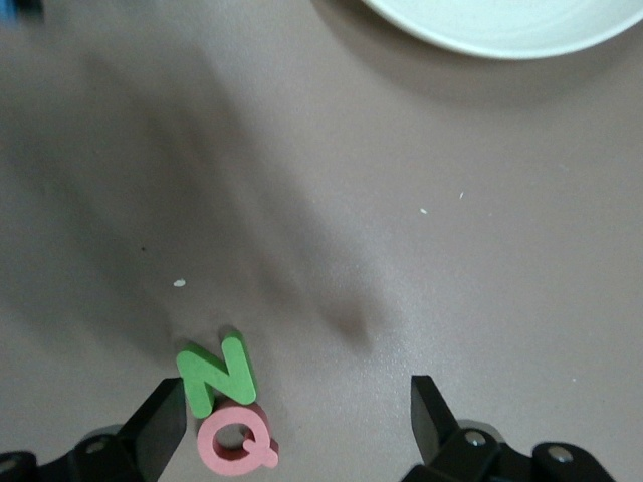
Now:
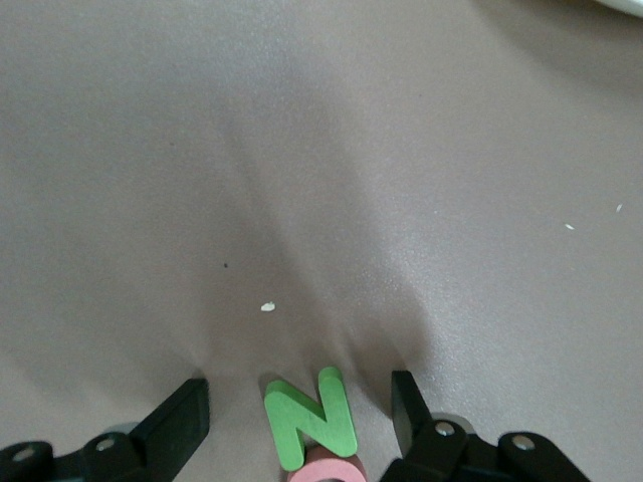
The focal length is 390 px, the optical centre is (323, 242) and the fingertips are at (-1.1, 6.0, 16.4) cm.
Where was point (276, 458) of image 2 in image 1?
[191, 410]
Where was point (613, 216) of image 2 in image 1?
[458, 202]
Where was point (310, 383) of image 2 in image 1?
[215, 345]
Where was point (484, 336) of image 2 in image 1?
[378, 305]
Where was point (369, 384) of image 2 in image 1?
[266, 343]
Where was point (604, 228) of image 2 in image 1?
[451, 211]
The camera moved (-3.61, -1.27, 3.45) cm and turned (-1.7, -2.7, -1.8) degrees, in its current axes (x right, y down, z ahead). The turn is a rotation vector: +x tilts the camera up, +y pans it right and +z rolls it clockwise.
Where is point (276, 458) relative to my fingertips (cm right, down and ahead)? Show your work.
In image 1: (191, 410)
Lens distortion: small
Corrected for the turn = (191, 410) rotated by (1.7, 2.7, 1.8) degrees = (208, 390)
Disparity in x = 208 − 276 = -68 px
Pixels from centre = 208 − 323 = -115 px
Depth = (focal length × move right − pixels from centre × move ahead) / disparity = (390 × (-3.61) − (-115) × 3.45) / (-68) = (-1407.9 − (-396.75)) / (-68) = -1011.15 / (-68) = 14.9 cm
Right of the camera = (x − centre x) × depth / focal length = (276 − 323) × 14.9 / 390 = -1.8 cm
Down from the camera = (y − centre y) × depth / focal length = (458 − 242) × 14.9 / 390 = 8.3 cm
From the fingertips = (right, down, depth) − fingertips = (-1.8, 8.3, 14.9) − (-1.1, 6.0, 16.4) = (-0.7, 2.3, -1.5) cm
Between the fingers? no
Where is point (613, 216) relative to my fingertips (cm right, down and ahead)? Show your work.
In image 1: (458, 202)
Lens distortion: small
Corrected for the turn = (458, 202) rotated by (1.7, 2.7, 1.8) degrees = (481, 194)
Disparity in x = 481 − 613 = -132 px
Pixels from centre = 481 − 323 = 158 px
Depth = (focal length × move right − pixels from centre × move ahead) / disparity = (390 × (-3.61) − 158 × 3.45) / (-132) = (-1407.9 − 545.1) / (-132) = -1953 / (-132) = 14.8 cm
Right of the camera = (x − centre x) × depth / focal length = (613 − 323) × 14.8 / 390 = 11.0 cm
Down from the camera = (y − centre y) × depth / focal length = (216 − 242) × 14.8 / 390 = -1.0 cm
From the fingertips = (right, down, depth) − fingertips = (11.0, -1.0, 14.8) − (-1.1, 6.0, 16.4) = (12.1, -7.0, -1.6) cm
Between the fingers? no
